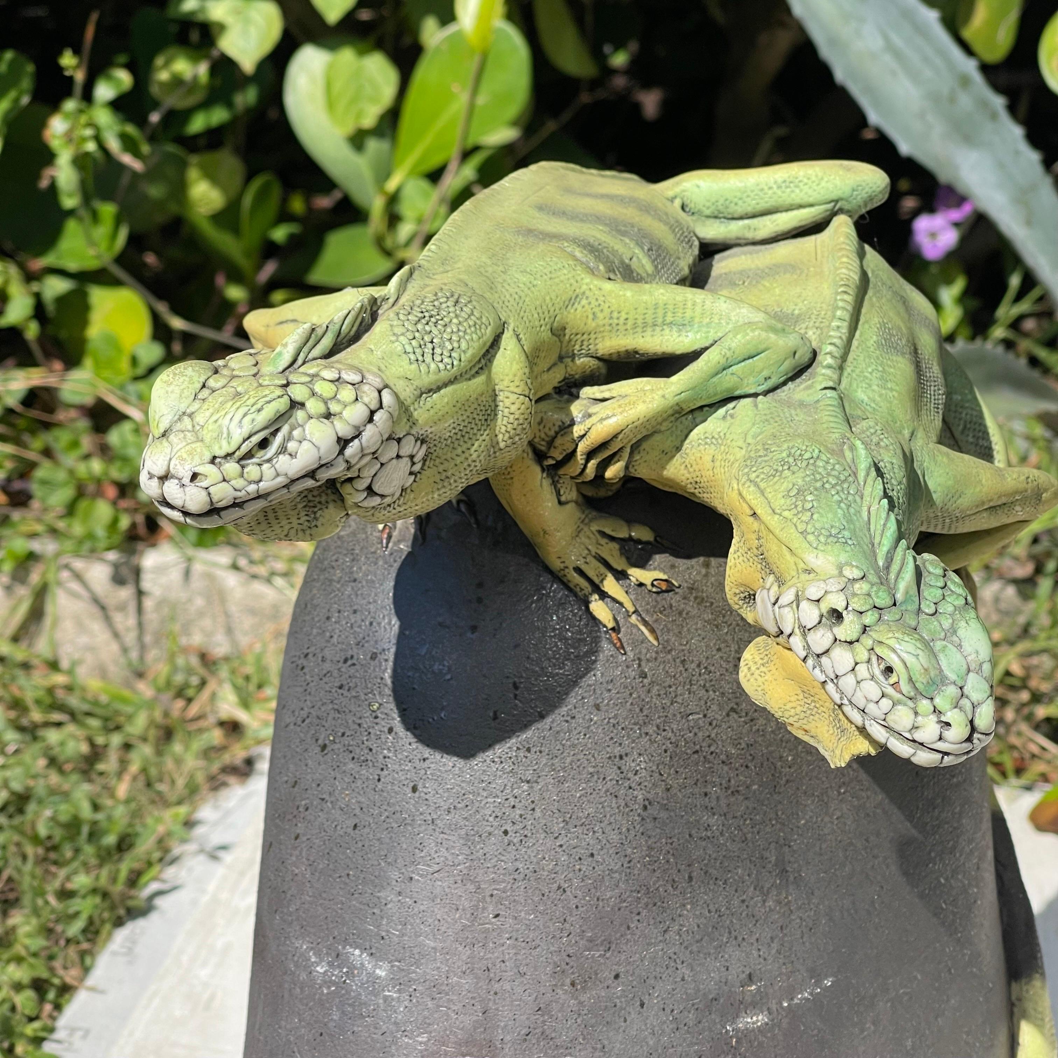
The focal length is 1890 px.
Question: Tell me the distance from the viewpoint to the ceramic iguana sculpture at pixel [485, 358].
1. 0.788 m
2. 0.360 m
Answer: 1. 0.788 m

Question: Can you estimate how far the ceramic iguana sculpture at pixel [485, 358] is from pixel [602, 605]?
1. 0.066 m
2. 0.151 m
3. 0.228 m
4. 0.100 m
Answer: 2. 0.151 m

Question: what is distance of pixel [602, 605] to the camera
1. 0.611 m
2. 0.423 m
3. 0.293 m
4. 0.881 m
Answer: 4. 0.881 m

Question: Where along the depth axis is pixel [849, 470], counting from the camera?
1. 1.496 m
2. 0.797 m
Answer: 2. 0.797 m

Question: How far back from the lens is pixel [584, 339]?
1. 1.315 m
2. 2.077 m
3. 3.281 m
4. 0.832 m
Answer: 4. 0.832 m

